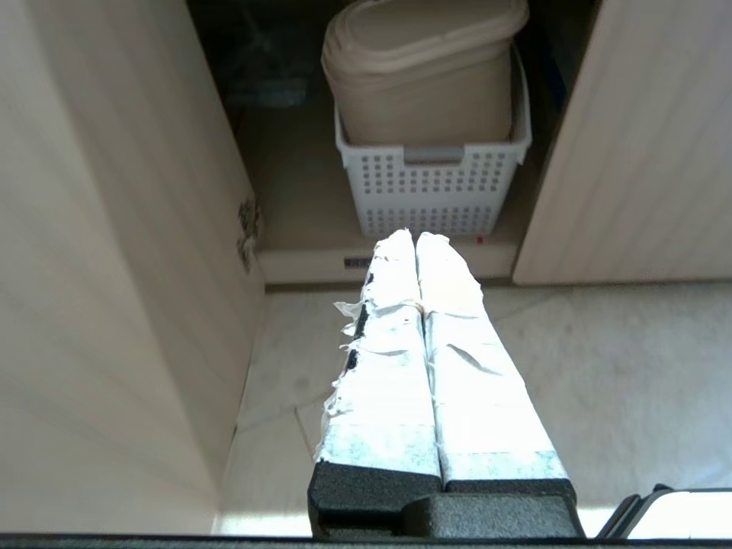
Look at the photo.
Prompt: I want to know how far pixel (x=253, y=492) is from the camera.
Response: It's roughly 27.2 inches from the lens.

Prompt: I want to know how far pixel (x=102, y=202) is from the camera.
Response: It's roughly 15.8 inches from the lens.

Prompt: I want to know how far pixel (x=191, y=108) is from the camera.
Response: It's roughly 21.6 inches from the lens.

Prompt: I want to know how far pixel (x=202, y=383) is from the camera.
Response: It's roughly 23.4 inches from the lens.

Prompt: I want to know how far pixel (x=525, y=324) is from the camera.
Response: It's roughly 31.9 inches from the lens.

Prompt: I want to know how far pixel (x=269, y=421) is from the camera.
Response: It's roughly 29.4 inches from the lens.

